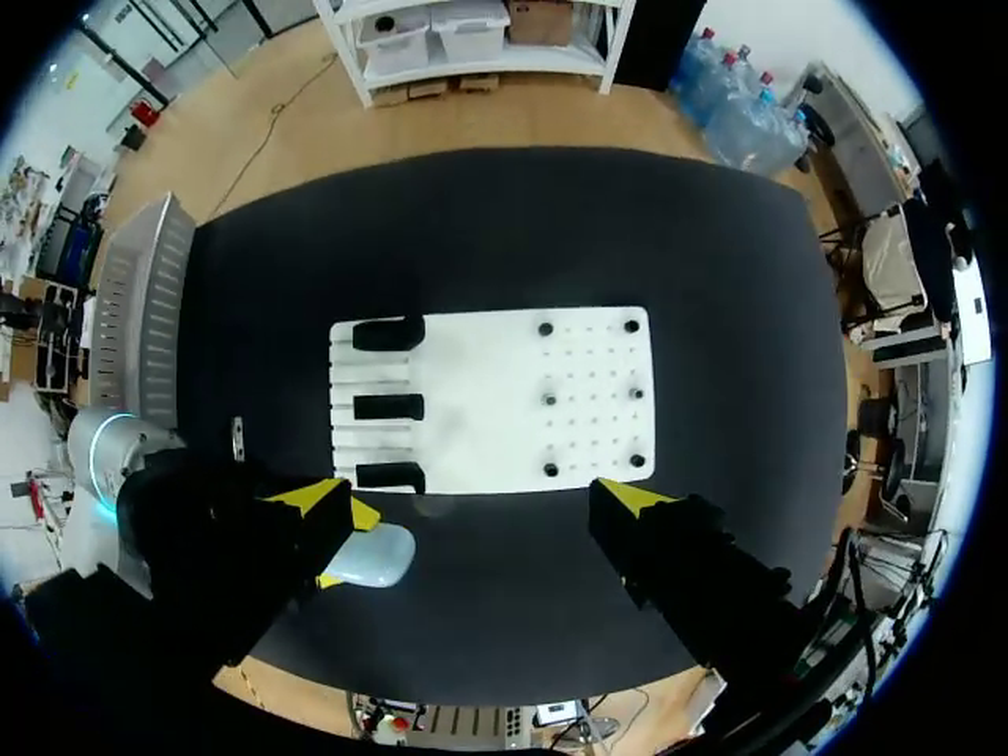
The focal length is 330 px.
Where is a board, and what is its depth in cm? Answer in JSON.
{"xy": [487, 394], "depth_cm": 28.3}
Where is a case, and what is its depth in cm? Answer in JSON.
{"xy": [375, 555], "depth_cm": 14.0}
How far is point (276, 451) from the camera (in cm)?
29.4
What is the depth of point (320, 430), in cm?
29.4
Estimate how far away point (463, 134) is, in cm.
113.3
